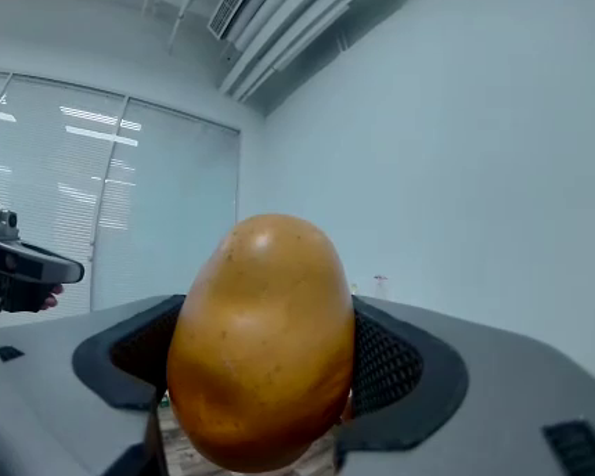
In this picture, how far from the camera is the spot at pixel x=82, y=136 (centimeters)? Roughly 97.5 centimeters.
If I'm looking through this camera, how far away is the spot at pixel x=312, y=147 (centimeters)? The depth is 160.1 centimeters.
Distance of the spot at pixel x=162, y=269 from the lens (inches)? I'd estimate 56.3 inches.
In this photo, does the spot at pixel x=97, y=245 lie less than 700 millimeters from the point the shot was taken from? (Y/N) N.
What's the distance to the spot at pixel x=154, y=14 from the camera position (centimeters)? I'd estimate 117.2 centimeters.
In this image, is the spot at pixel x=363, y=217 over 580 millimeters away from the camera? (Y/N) Y.
